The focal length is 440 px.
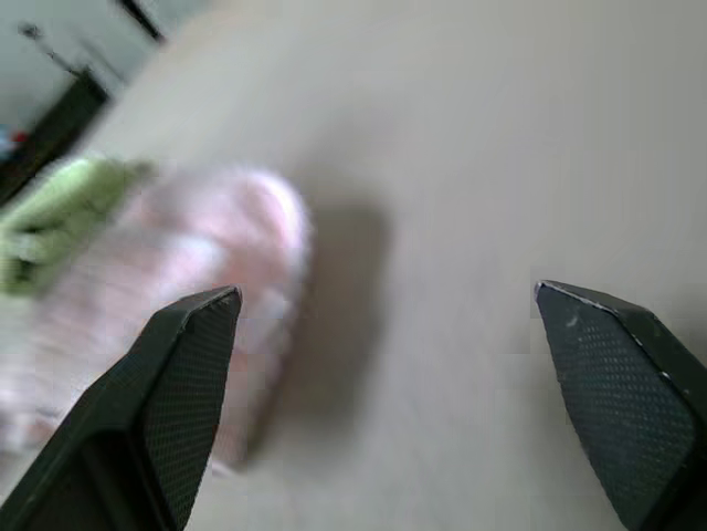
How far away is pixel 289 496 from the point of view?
0.474 feet

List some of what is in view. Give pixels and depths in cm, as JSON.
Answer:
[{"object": "light green towel", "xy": [54, 215], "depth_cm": 40.9}]

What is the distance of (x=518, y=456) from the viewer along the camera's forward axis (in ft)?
0.354

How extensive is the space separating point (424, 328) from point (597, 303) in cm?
7.9

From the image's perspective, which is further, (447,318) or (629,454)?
(447,318)

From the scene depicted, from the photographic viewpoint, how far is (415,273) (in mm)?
170

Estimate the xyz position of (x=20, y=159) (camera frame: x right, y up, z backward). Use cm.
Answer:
(-59.2, 19.1, -77.8)

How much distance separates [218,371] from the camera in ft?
0.284

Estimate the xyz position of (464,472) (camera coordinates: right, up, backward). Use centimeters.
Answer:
(3.1, -5.6, -11.6)

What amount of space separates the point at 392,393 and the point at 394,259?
0.188 ft

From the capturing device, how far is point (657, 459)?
6.2cm

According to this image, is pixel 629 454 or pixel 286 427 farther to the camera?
pixel 286 427

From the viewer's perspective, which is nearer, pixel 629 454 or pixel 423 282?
pixel 629 454

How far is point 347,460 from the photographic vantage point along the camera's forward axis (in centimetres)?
14.0

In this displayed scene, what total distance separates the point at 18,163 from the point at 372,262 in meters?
0.861

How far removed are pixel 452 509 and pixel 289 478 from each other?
60 mm

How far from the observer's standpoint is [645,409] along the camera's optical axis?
2.54 inches

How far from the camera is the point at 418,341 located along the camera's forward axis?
0.151m
